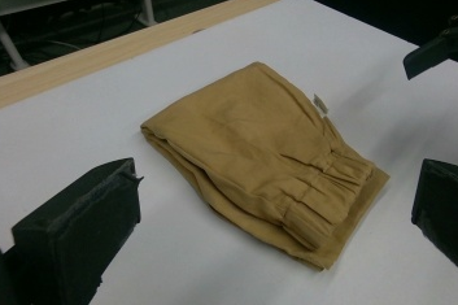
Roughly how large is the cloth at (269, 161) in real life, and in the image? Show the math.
Actual size: about 22.6 cm
Edge pixels: (196, 91), (348, 238)
Size in pixels = sqrt((348 - 196)^2 + (238 - 91)^2) = 211 px
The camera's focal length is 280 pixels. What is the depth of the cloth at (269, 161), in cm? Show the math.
Depth = focal length * actual size / size in pixels = 280 * 22.6 / 211 = 30.0 cm
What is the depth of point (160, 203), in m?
0.258
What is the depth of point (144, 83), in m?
0.362
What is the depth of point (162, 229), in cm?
24.2
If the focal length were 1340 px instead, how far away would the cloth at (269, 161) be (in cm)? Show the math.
Depth = focal length * actual size / size in pixels = 1340 * 22.6 / 211 = 143.5 cm
